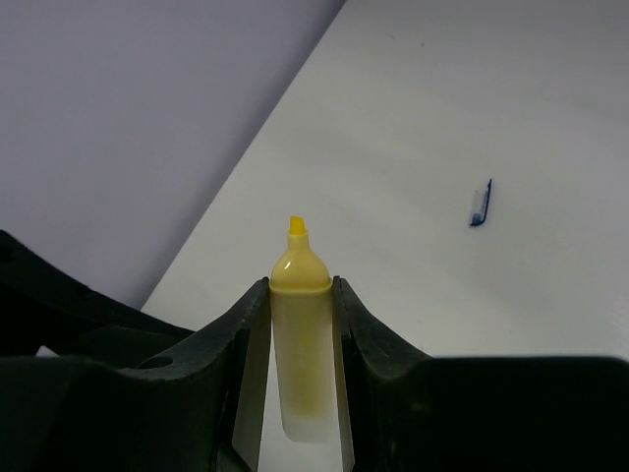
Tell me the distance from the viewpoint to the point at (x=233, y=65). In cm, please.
That's 55.2 cm.
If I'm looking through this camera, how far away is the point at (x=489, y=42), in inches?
The depth is 16.9 in.
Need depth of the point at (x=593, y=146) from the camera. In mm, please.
I'd say 332 mm.
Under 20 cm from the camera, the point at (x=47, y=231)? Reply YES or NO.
NO
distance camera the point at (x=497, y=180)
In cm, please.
Roughly 36.6 cm from the viewpoint.
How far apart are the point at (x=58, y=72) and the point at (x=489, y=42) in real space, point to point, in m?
0.480 m
